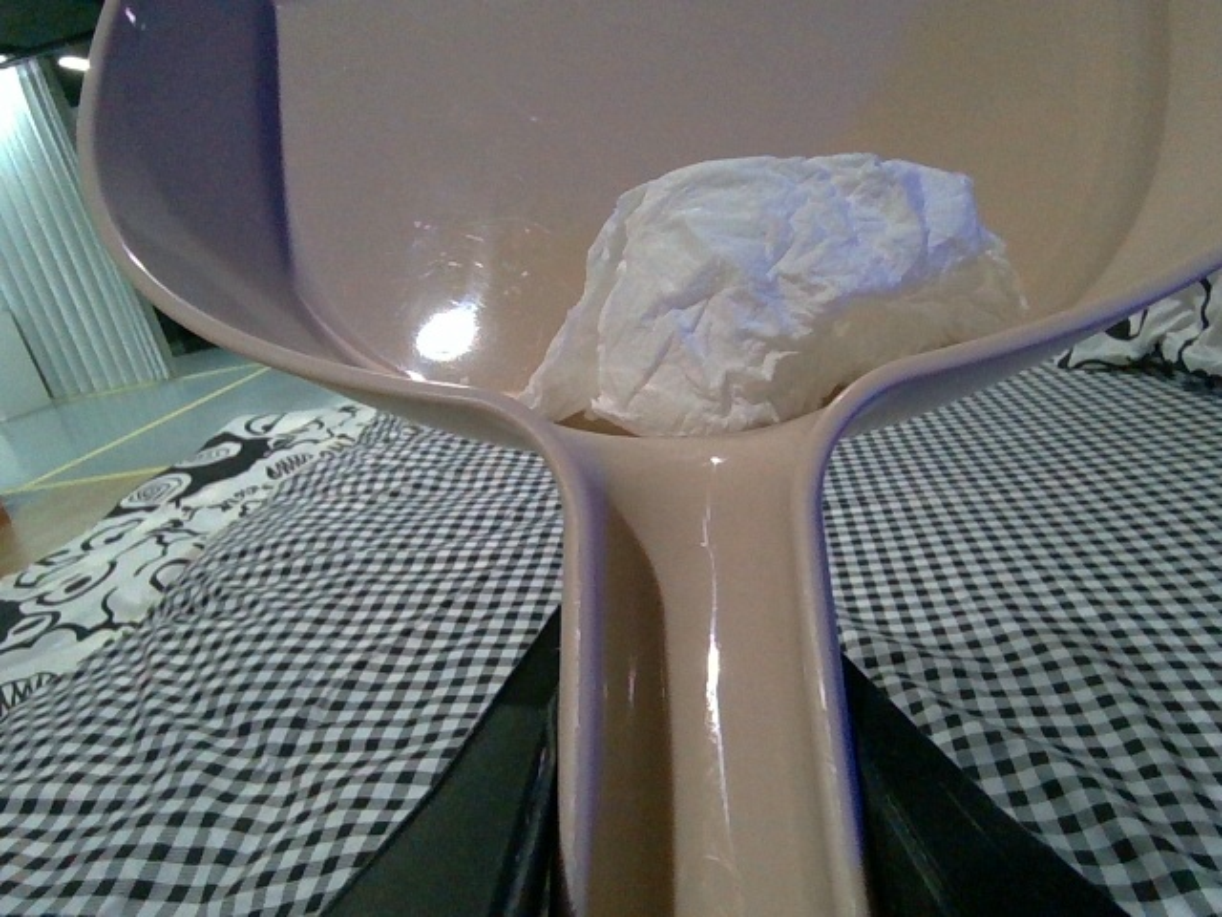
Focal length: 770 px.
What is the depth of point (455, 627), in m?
0.629
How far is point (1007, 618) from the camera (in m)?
0.597
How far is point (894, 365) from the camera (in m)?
0.087
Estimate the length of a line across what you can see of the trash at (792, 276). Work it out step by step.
Physical size: about 7.6 cm
Edges: (546, 352), (979, 219)
Size in the image = sqrt((979 - 546)^2 + (352 - 219)^2) = 453 px
